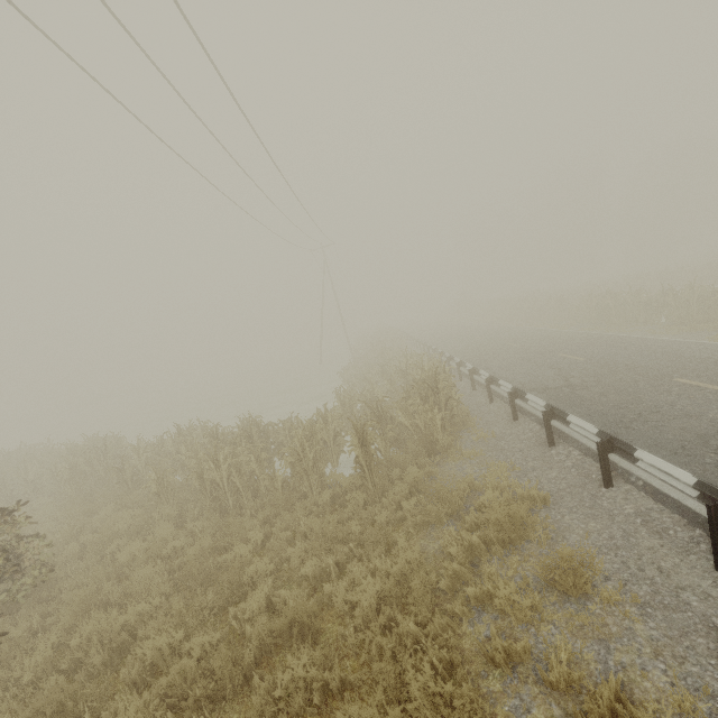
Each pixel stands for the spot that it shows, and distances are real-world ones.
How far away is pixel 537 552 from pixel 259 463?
21.8ft

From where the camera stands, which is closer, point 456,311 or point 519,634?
point 519,634

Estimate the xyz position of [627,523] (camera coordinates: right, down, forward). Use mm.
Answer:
(4067, 2488, 5434)

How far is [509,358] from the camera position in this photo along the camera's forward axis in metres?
17.1

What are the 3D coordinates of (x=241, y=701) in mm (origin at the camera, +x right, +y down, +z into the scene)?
(-1445, 4225, 4426)

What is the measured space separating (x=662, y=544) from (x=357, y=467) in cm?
542

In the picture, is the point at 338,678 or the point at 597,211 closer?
the point at 338,678

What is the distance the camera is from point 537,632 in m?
4.16

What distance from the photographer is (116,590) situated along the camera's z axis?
6.79m

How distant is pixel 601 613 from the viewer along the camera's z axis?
418 cm

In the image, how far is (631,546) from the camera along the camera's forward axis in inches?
197

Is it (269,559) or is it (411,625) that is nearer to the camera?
(411,625)

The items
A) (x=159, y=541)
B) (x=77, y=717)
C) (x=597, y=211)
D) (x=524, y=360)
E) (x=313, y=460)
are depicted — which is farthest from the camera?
(x=597, y=211)

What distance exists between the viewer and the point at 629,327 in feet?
60.9

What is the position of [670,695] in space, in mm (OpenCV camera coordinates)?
(2810, 3033, 3240)

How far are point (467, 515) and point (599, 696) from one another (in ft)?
10.0

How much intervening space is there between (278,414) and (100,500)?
11.7m

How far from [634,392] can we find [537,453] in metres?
3.73

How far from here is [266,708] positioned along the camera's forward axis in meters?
4.10

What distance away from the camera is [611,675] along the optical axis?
10.6ft

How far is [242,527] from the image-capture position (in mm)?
7891

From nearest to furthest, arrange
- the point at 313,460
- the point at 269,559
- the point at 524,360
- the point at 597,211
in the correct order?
the point at 269,559 → the point at 313,460 → the point at 524,360 → the point at 597,211
